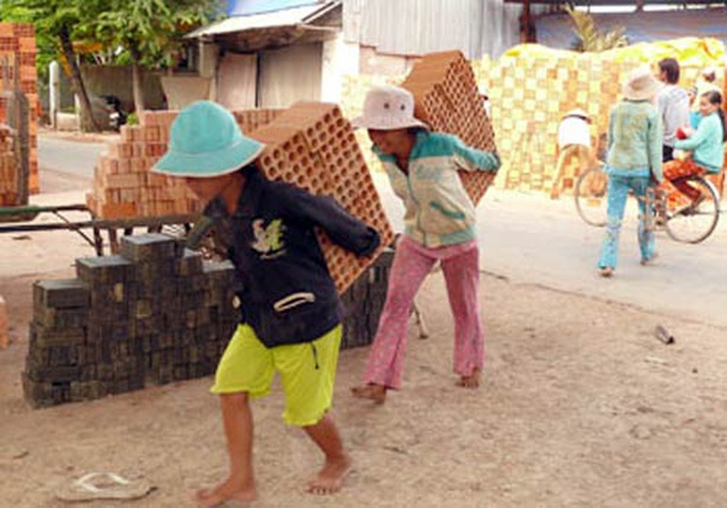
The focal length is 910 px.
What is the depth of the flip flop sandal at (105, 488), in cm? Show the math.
Endpoints: (55, 491), (156, 487)
Actual span ~ 39.1 cm
Span in pixels = sqrt((156 - 55)**2 + (491 - 487)**2) = 101 px
Depth = focal length * actual span / span in pixels = 910 * 39.1 / 101 = 352.3 cm
